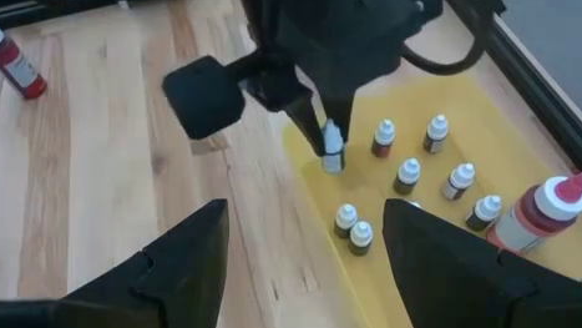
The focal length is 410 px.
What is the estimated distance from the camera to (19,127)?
1.469 ft

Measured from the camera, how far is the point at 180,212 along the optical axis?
38.9cm

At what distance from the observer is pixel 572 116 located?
41.2 centimetres

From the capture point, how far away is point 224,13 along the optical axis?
1.749 ft

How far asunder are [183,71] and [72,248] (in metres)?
0.23

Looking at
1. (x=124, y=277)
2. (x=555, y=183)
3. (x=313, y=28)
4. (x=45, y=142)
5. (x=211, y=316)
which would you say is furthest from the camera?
(x=45, y=142)

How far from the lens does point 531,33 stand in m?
1.68

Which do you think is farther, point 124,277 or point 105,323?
point 124,277

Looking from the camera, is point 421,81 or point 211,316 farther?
point 421,81

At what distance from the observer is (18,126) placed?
44.9 centimetres

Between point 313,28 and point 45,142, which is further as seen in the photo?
point 45,142

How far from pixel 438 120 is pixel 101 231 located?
0.34 meters

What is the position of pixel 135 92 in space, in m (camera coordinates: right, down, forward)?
(-0.185, -0.084, 0.468)

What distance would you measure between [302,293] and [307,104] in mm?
172

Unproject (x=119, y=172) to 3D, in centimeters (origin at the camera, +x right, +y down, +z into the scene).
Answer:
(-18.0, 0.9, 41.4)

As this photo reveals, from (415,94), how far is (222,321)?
1.003 feet

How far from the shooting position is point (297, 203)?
390 mm

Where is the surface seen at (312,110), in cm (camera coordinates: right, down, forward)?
(1.4, -3.5, 26.8)

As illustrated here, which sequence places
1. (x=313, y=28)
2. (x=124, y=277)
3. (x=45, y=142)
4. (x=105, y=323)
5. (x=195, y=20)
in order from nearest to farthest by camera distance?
(x=105, y=323), (x=124, y=277), (x=313, y=28), (x=45, y=142), (x=195, y=20)

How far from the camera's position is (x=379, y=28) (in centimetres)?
19.0

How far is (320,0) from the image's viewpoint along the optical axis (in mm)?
203

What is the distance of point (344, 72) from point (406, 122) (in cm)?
25.6

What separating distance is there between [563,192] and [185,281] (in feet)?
0.97
